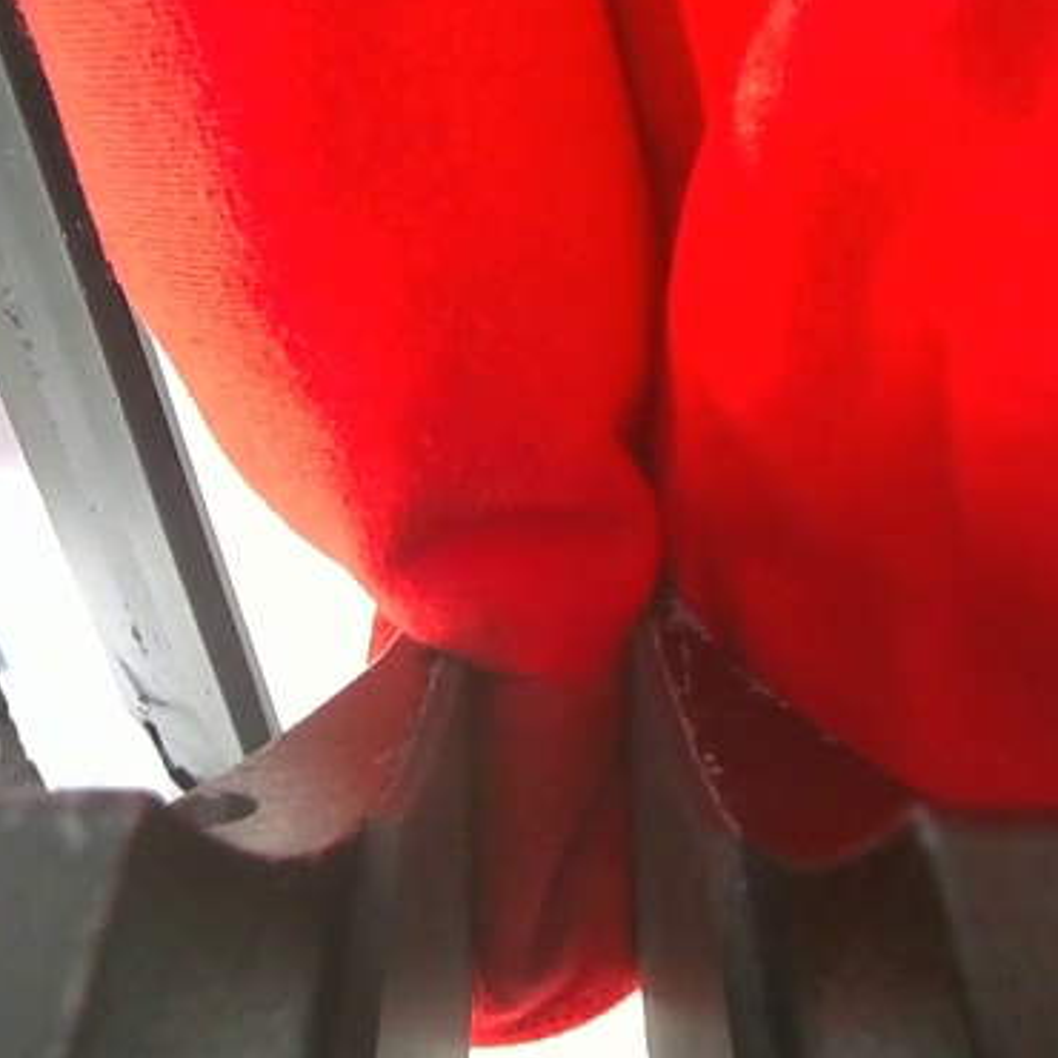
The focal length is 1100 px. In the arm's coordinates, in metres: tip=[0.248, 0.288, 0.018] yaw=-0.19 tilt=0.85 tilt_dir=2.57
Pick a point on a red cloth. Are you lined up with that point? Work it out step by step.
Red cloth: at (1030, 92)
Where the gripper would land if lowered straight down: (603, 562)
Gap right in the picture ≈ 0.048 m
Gap up in the picture ≈ 0.074 m
Picture right, in the arm's axes = (cos(yaw), sin(yaw)) = (cos(-0.19), sin(-0.19)) = (0.982, -0.189)
Picture up, in the arm's axes = (-sin(yaw), cos(yaw)) = (0.189, 0.982)
Move = gap right × picture right + gap up × picture up = 0.048 × (0.982, -0.189) + 0.074 × (0.189, 0.982) = (0.061, 0.064) m
Goal = tip + move = (0.248, 0.288) + (0.061, 0.064) = (0.309, 0.352) m
Distance to move = √(0.061² + 0.064²) = 0.088 m
Lined up (within 0.02 m)? 0.088 ≥ 0.02, so no
